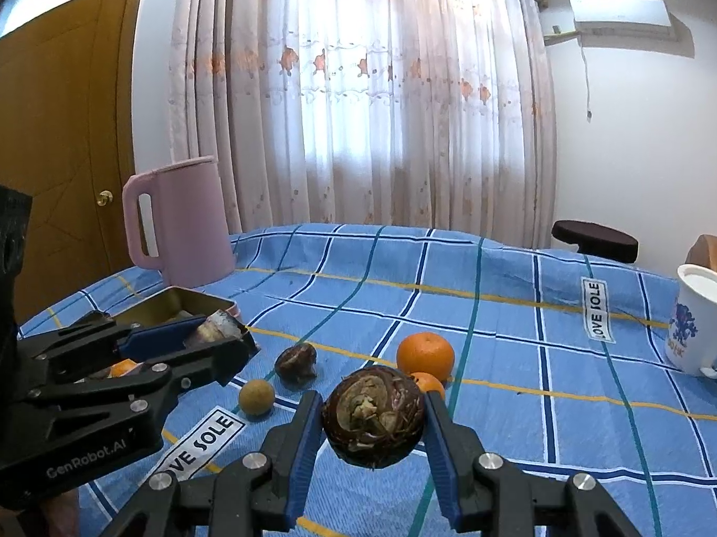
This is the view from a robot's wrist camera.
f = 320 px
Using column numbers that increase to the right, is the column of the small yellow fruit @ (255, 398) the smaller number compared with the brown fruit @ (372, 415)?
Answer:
yes
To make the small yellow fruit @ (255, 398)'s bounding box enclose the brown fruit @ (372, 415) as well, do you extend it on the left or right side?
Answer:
right
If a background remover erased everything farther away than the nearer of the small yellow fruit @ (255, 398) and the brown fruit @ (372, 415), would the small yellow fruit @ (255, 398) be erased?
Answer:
yes
